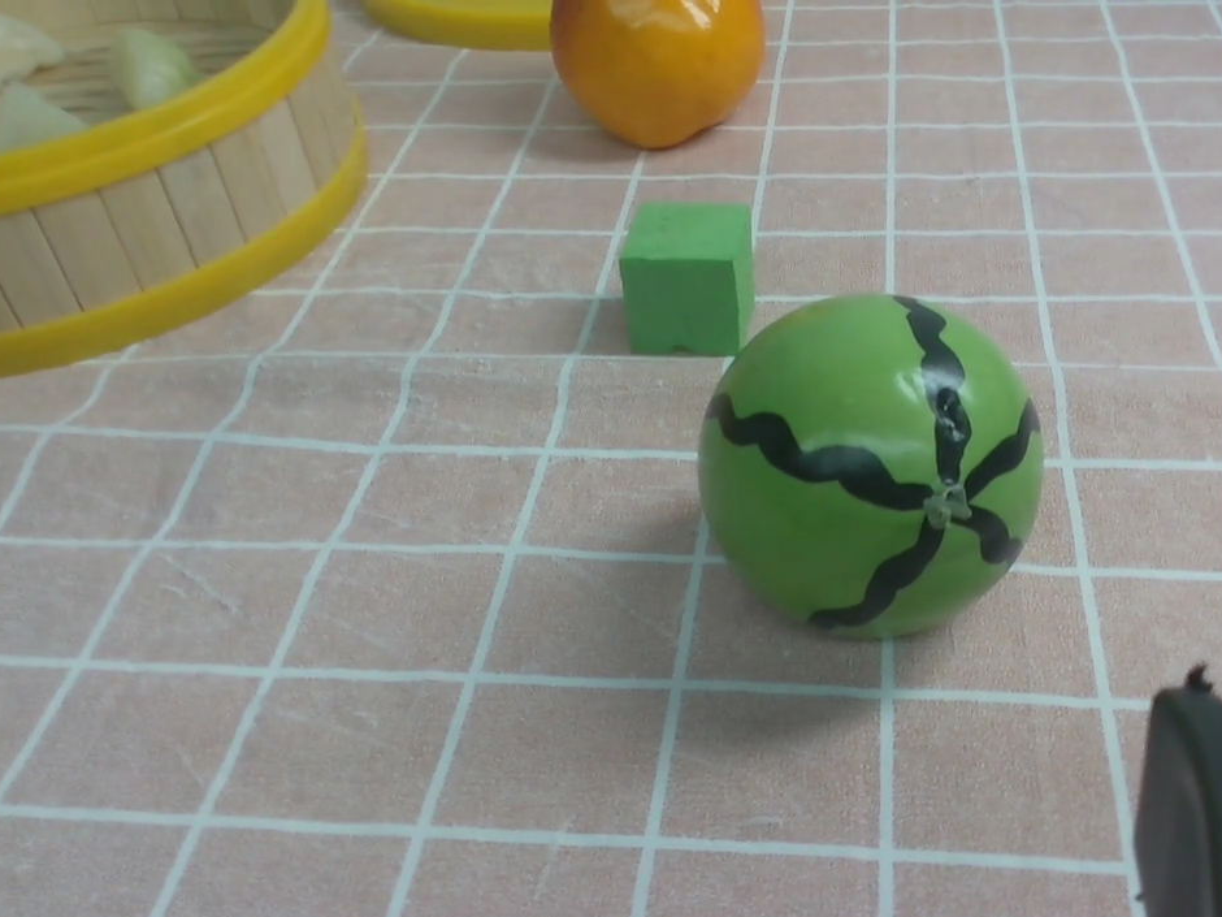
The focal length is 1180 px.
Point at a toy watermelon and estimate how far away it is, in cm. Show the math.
Pixel: (870, 431)
Edges: (698, 465), (1041, 465)
Apparent span = 1041 − 698 = 343 px
True span ≈ 7.3 cm
Depth = focal length × true span ÷ apparent span = 1180 × 7.3 ÷ 343 = 25.1 cm
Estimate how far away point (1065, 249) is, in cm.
40.3
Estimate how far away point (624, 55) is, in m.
0.442
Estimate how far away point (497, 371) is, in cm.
37.4
